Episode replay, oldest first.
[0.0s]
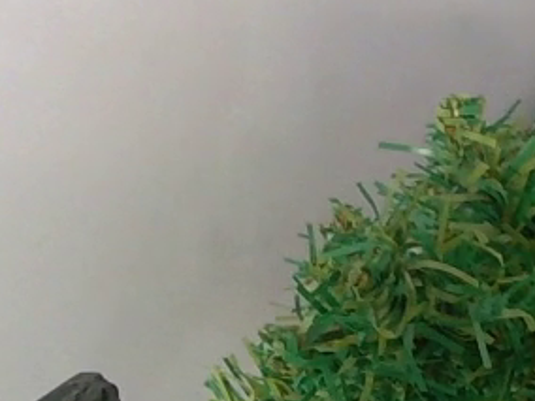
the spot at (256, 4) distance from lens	30.5 centimeters.
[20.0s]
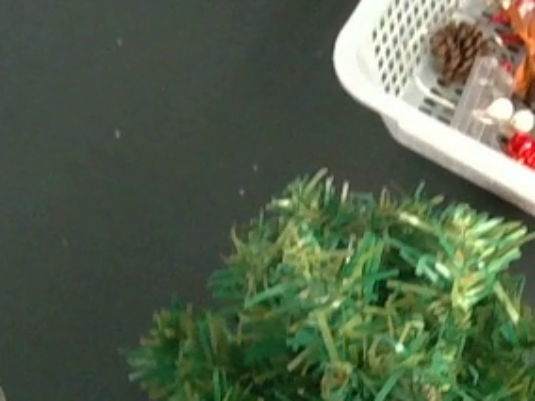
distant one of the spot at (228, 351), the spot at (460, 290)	The spot at (228, 351).
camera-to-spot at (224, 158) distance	53.6 centimeters.
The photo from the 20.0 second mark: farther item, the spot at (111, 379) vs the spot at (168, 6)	The spot at (168, 6).
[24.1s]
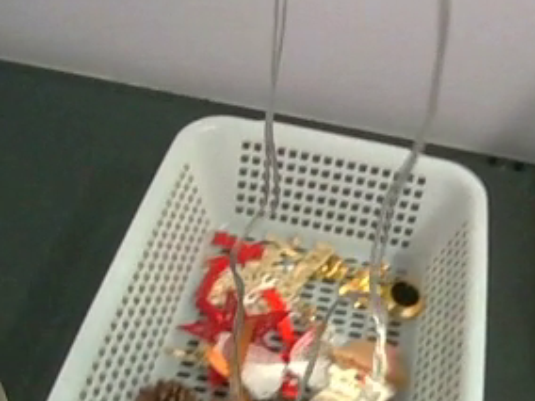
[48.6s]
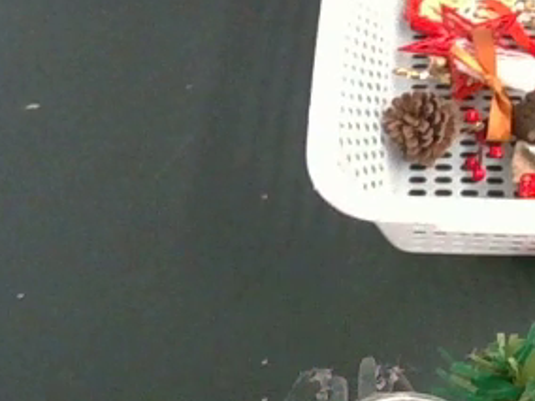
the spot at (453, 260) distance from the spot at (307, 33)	21.3 centimeters.
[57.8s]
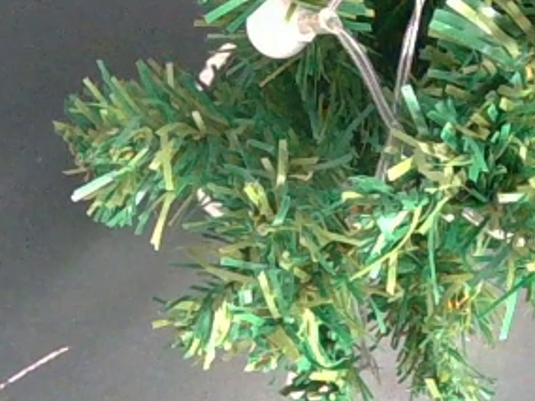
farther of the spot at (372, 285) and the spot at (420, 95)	The spot at (372, 285).
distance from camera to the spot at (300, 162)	17.6 centimeters.
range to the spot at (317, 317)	18.3 centimeters.
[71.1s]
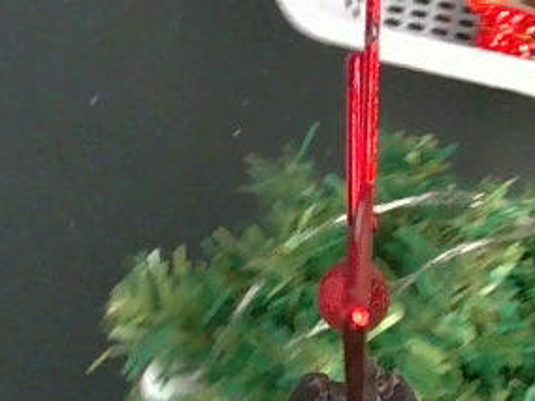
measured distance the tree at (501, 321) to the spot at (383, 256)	4.3 centimeters.
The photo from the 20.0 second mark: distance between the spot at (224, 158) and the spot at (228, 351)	26.5 centimeters.
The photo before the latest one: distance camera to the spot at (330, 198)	17.0 centimeters.
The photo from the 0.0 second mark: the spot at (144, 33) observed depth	27.4 centimeters.
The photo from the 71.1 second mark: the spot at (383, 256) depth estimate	21.3 centimeters.
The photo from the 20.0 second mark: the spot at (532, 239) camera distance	49.3 centimeters.
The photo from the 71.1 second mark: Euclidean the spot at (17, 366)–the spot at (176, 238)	12.5 centimeters.
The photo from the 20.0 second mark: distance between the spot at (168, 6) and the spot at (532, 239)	33.2 centimeters.
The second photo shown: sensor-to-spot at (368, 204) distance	26.5 centimeters.
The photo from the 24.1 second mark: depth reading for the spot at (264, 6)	77.8 centimeters.
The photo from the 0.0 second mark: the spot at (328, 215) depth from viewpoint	39.4 centimeters.
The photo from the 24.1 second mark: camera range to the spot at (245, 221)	69.2 centimeters.
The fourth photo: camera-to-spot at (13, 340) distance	44.1 centimeters.
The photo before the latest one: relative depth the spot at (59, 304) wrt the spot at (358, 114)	17.2 centimeters.
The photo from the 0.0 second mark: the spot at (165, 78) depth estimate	28.8 centimeters.
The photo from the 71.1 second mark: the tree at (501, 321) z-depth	18.1 centimeters.
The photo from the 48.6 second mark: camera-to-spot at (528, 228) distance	31.2 centimeters.
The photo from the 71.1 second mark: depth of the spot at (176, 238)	48.2 centimeters.
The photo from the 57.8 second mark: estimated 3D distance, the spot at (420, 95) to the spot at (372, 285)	5.2 centimeters.
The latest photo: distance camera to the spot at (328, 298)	10.2 centimeters.
